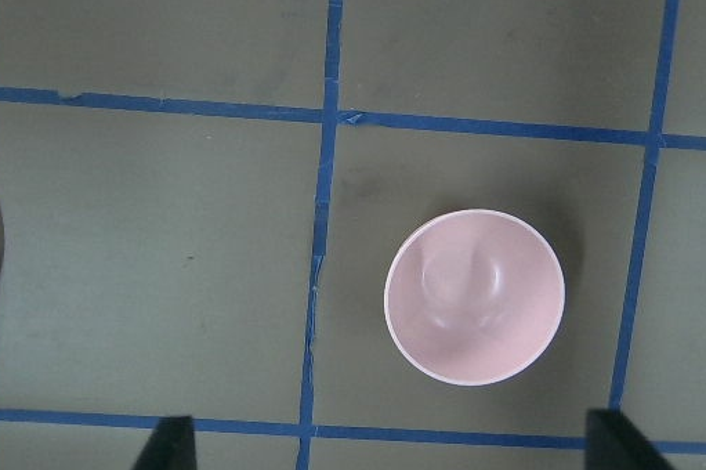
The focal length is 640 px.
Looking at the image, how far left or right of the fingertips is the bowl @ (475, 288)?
8.7 cm right, roughly.

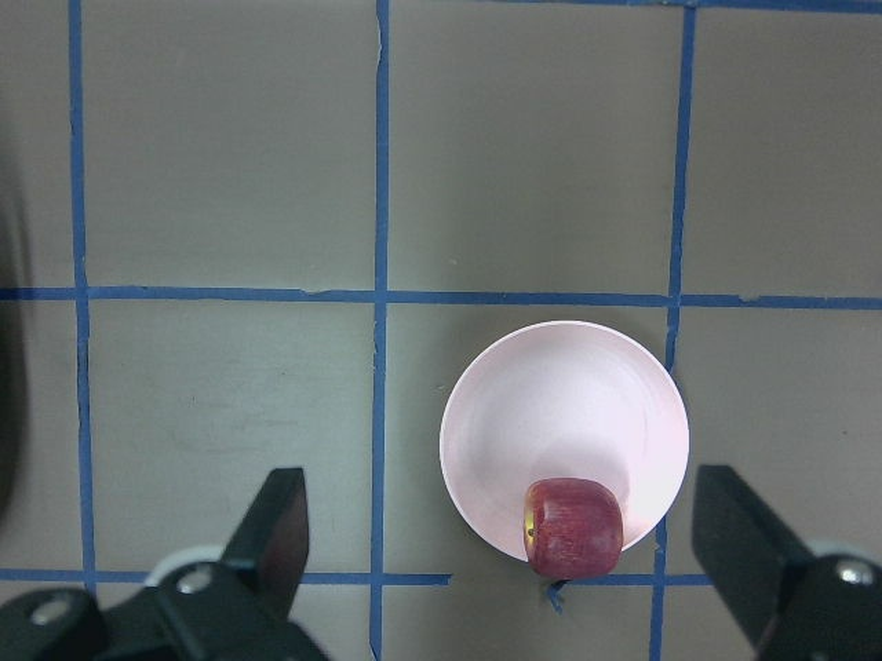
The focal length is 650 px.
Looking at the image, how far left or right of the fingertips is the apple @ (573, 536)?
6.9 cm right, roughly.

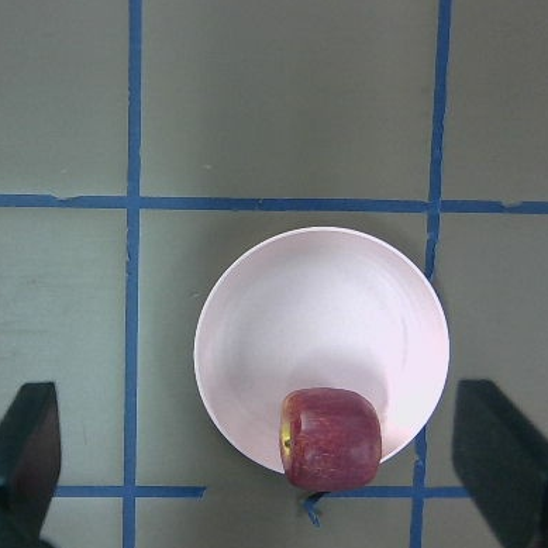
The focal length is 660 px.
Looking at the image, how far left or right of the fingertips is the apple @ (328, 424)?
6.8 cm right, roughly.

